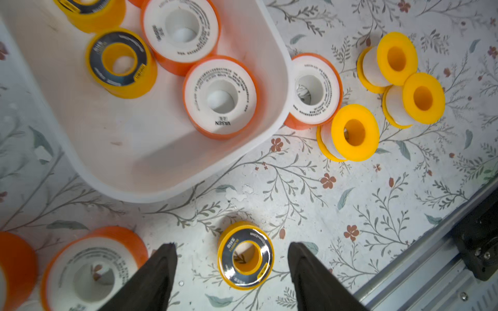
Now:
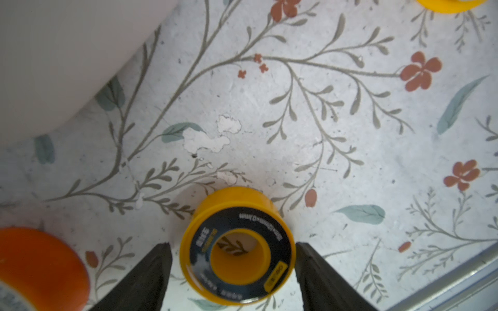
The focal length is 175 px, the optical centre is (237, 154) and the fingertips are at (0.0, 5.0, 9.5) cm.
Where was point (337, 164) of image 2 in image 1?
[295, 217]
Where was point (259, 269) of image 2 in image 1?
[255, 266]
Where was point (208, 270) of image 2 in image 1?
[229, 265]
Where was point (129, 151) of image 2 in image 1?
[198, 193]
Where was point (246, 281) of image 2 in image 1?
[248, 272]
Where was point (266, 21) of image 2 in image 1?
[269, 150]
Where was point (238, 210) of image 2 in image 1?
[250, 230]
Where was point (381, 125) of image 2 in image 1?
[314, 201]
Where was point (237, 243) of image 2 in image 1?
[242, 256]
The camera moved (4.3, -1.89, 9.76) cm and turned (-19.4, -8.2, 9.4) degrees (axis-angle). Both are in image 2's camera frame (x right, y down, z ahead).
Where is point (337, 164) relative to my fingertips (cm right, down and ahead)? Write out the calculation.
In image 1: (295, 217)
Lens distortion: small, but non-square pixels can throw off triangulation
Depth ≈ 9.4 cm
Right of the camera = (x − centre x) × depth ÷ focal length = (337 − 237) × 9.4 ÷ 175 = 5.4 cm
Down from the camera = (y − centre y) × depth ÷ focal length = (164 − 154) × 9.4 ÷ 175 = 0.5 cm
Offset = (right, down, depth) − fingertips = (5.4, 0.5, 9.4) − (0.0, 5.0, 9.5) = (5.4, -4.5, -0.1) cm
Between the fingers? no
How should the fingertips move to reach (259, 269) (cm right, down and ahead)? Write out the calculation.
In image 1: (255, 266)
Lens distortion: small
Without the rotation = (255, 266) rotated by (19.4, 8.2, -9.4) degrees = (289, 192)
Parallax in y = 192 − 269 = -77 px
Pixels from centre = 192 − 154 = 38 px
Depth = (focal length × move down − pixels from centre × move ahead) ÷ parallax = (175 × (-1.89) − 38 × 9.76) ÷ (-77) = (-330.75 − 370.88) ÷ (-77) = -701.63 ÷ (-77) = 9.1 cm
Right of the camera ≈ 1.2 cm
Down from the camera ≈ 5.7 cm
Offset = (right, down, depth) − fingertips = (1.2, 5.7, 9.1) − (0.0, 5.0, 9.5) = (1.2, 0.7, -0.4) cm
Between the fingers? yes
